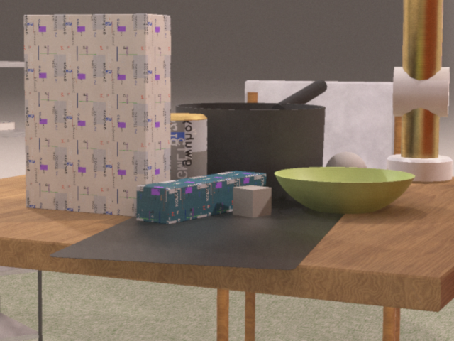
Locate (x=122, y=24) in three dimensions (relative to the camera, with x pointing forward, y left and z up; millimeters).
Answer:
(1222, 117, 163)

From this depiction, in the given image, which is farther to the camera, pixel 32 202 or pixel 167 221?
pixel 32 202

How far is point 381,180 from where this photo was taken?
53.71 inches

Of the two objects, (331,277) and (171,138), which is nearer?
(331,277)

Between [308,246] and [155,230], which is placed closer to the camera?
[308,246]

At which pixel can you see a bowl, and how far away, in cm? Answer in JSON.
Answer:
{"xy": [344, 192], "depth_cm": 123.7}

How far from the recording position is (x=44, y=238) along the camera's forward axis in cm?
109.5

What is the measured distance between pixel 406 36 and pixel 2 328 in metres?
1.694

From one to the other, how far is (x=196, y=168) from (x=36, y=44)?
0.238m

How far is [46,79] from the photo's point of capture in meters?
1.274

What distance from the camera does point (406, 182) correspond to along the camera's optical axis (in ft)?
4.151

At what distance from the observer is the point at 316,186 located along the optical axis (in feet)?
4.078

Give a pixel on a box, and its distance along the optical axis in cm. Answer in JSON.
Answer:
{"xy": [191, 197], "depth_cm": 121.7}

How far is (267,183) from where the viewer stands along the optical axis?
1377 millimetres

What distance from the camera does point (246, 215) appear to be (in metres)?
1.249

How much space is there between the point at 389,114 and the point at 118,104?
64.45 inches

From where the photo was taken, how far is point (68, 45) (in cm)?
125.6

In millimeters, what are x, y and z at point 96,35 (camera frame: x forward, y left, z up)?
(1238, 147, 153)

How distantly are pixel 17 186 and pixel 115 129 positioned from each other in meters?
0.325
